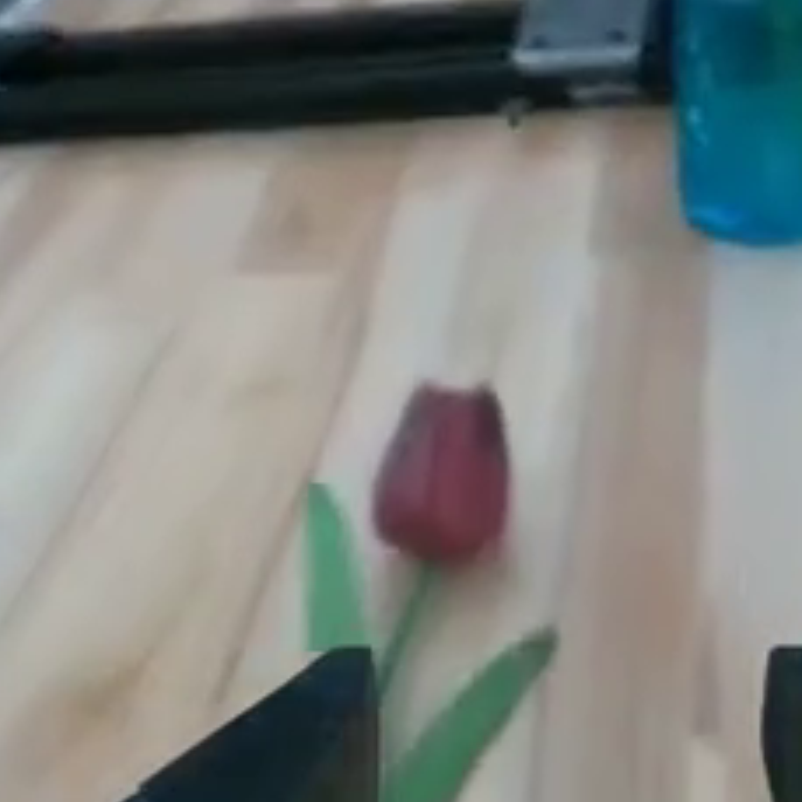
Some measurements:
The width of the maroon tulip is 3 cm.
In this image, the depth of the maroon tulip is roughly 28 cm.
